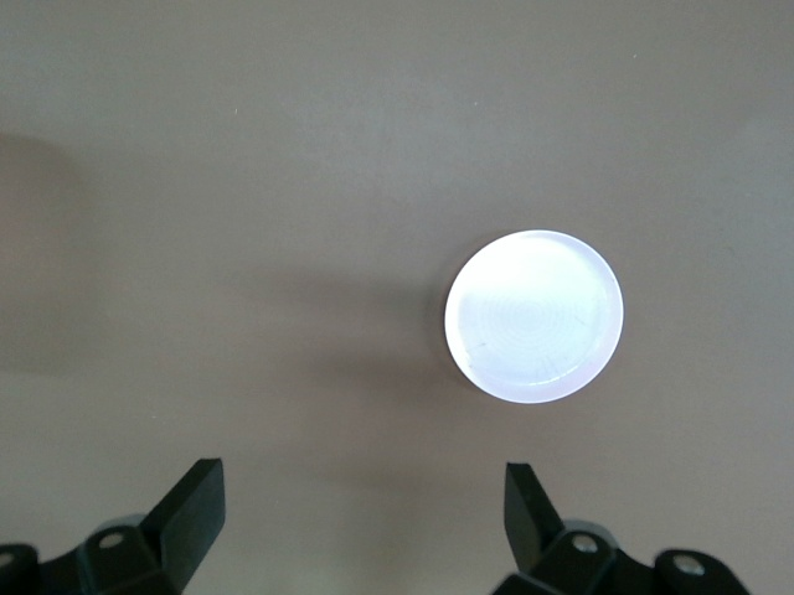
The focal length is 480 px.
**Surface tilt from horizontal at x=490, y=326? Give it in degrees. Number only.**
2

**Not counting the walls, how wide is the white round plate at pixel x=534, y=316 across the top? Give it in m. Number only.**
0.170

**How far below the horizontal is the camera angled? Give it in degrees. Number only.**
79

